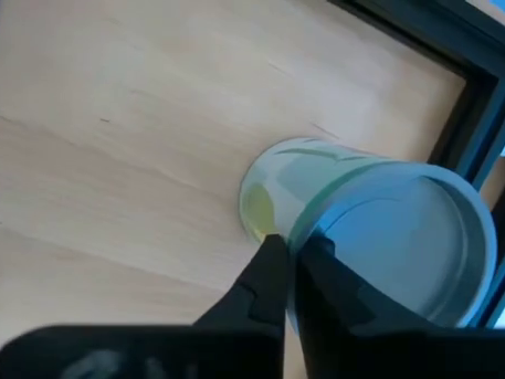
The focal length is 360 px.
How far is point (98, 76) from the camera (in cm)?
14.8
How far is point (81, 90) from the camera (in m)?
0.15
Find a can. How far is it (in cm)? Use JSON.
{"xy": [401, 214], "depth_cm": 11.6}
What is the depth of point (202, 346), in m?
0.03
